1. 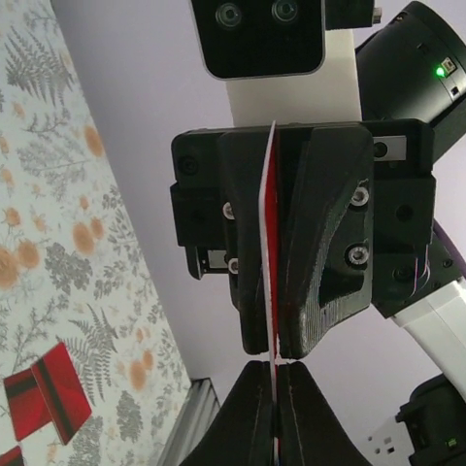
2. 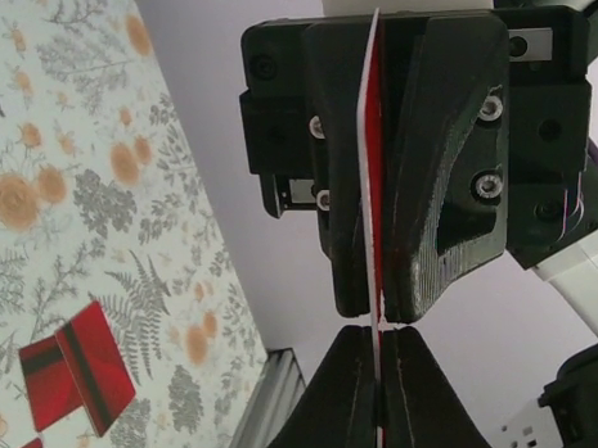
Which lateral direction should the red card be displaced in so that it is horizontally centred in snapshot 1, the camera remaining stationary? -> Right.
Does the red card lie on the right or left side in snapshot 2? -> Left.
